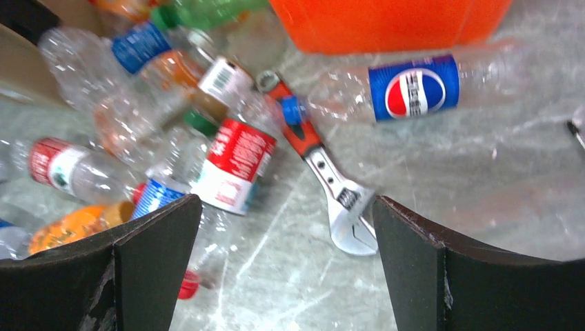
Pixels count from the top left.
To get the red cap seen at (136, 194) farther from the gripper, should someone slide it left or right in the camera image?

Left.

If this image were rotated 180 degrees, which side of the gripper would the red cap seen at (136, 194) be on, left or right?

Right.

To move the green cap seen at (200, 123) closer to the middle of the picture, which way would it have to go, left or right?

Right.

